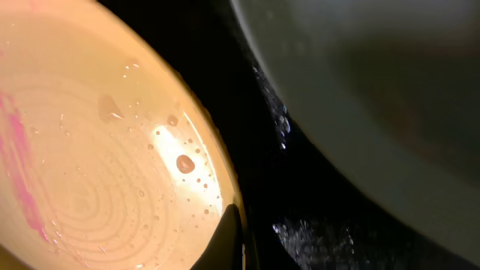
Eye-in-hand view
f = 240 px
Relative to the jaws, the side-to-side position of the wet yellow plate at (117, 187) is 5.4 cm left.
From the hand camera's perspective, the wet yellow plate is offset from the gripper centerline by 0.5 cm up.
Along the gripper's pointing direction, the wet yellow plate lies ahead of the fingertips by 1.6 cm.
